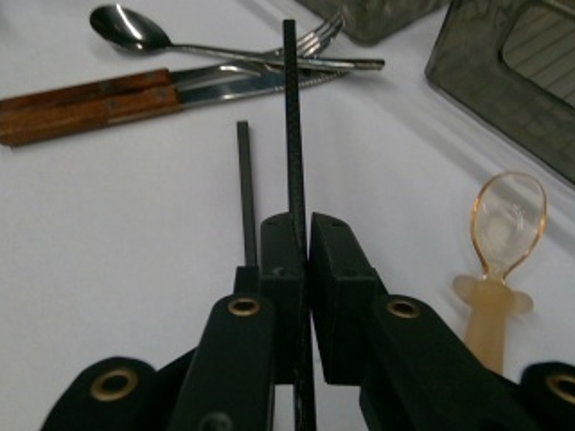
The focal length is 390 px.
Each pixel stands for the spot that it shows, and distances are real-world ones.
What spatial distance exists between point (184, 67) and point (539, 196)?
202mm

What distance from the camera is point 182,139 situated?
0.669 feet

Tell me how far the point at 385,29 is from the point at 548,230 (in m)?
0.144

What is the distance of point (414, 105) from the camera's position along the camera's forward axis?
21.6cm

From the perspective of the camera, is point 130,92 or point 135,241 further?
point 130,92

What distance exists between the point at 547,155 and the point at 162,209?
0.182 m

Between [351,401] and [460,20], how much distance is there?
0.174 m

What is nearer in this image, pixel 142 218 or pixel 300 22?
pixel 142 218

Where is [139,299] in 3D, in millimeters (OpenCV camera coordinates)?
(-62, 35, 158)

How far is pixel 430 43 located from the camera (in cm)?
24.3

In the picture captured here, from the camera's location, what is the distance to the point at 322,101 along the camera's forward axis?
21.7cm

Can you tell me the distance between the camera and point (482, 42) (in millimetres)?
184

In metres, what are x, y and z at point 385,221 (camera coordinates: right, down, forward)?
(0.043, 0.003, 0.178)

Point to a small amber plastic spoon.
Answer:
(505, 223)

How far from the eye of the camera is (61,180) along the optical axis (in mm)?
190

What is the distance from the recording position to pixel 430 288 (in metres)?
0.161

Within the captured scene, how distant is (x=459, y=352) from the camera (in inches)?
2.38

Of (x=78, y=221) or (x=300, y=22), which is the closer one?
(x=78, y=221)
